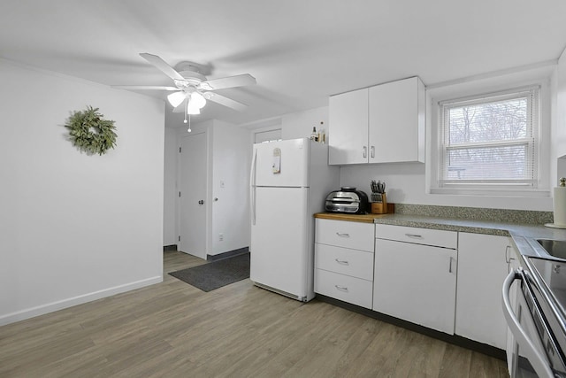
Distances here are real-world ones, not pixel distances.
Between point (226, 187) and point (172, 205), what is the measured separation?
3.95 feet

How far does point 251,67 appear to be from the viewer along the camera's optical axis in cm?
227

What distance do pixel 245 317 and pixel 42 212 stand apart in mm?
2046

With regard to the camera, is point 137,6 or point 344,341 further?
point 344,341

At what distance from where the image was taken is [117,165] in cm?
281

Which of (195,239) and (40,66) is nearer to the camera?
(40,66)

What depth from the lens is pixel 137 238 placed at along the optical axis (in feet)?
9.80

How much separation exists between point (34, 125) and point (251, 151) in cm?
287

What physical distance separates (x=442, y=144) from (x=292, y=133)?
6.06 ft

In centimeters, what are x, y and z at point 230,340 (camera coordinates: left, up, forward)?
(40, -115, 201)

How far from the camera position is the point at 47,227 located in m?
2.39

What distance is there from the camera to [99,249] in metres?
2.71

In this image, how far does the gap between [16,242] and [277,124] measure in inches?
129

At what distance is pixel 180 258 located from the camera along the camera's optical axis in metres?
4.23

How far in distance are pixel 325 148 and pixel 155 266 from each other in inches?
95.7

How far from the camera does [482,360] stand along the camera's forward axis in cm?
180

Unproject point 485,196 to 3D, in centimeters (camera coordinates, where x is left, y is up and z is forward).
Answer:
(-181, -7, 236)

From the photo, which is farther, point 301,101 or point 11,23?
point 301,101

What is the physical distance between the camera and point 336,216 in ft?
8.39

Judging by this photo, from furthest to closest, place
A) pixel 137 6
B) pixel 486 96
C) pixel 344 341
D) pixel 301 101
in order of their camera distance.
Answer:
pixel 301 101, pixel 486 96, pixel 344 341, pixel 137 6

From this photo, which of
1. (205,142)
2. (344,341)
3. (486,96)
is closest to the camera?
(344,341)

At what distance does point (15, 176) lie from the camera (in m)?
2.22

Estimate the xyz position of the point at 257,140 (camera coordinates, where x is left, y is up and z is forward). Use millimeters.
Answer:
(444, 857, 4641)
